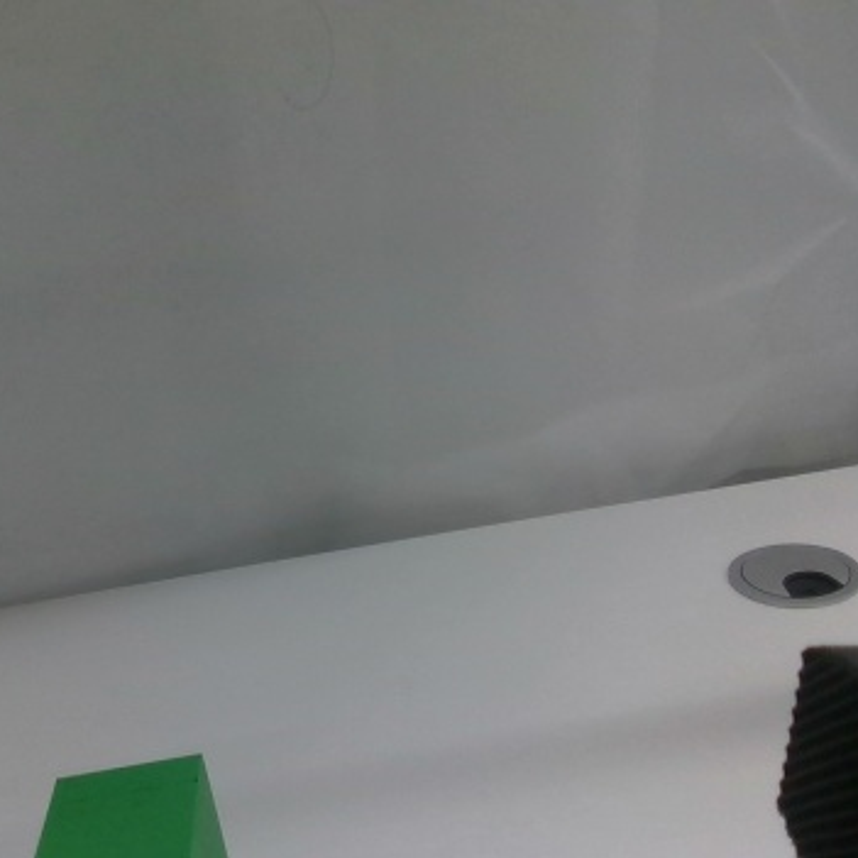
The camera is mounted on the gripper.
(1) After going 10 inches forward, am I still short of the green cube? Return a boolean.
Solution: False
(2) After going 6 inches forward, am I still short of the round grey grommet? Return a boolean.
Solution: True
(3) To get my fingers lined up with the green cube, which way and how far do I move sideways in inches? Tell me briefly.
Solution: Estimate: 2.2 inches left.
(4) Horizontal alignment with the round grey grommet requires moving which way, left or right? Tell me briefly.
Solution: Easy: right.
